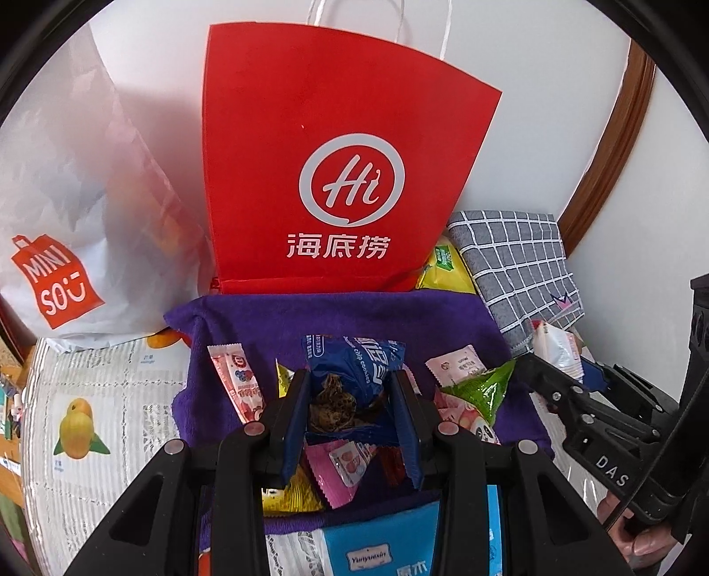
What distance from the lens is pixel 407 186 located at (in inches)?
8.16

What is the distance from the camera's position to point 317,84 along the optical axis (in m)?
0.127

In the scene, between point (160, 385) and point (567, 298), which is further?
point (567, 298)

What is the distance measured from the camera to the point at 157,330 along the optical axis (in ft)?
0.757

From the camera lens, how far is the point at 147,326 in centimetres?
21.4

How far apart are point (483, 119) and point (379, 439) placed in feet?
0.797

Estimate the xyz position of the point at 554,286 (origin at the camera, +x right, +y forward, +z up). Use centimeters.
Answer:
(38.8, 40.7, 4.1)

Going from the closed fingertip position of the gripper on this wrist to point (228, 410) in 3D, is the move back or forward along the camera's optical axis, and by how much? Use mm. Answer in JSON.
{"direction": "forward", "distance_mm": 75}

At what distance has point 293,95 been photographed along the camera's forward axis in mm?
128

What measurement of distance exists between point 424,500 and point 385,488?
0.039 meters

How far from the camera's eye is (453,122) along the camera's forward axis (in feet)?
0.544

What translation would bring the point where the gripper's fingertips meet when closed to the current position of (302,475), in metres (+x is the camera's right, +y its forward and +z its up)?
(-0.029, 0.018, -0.071)

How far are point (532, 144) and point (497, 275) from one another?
9.85 inches

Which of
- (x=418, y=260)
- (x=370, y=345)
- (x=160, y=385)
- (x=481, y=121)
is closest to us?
(x=370, y=345)

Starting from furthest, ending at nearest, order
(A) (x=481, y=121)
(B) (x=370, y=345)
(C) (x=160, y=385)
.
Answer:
(C) (x=160, y=385)
(A) (x=481, y=121)
(B) (x=370, y=345)

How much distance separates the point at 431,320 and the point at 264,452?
0.277 meters

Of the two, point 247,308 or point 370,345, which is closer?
point 370,345

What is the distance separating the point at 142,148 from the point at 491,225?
445mm

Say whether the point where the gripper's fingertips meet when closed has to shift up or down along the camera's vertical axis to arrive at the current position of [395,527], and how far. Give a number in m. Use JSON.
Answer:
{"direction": "down", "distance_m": 0.104}

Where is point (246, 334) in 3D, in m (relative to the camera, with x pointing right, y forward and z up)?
(-0.102, 0.255, -0.026)

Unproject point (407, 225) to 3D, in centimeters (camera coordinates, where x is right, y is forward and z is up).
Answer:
(5.4, 24.2, 7.7)

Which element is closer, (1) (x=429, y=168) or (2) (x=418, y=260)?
(1) (x=429, y=168)

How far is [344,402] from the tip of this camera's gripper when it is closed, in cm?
2.1

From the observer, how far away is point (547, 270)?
0.412 m

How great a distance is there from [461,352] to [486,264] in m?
0.130

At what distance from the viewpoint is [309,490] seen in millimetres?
147

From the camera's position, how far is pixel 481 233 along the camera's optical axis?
352mm
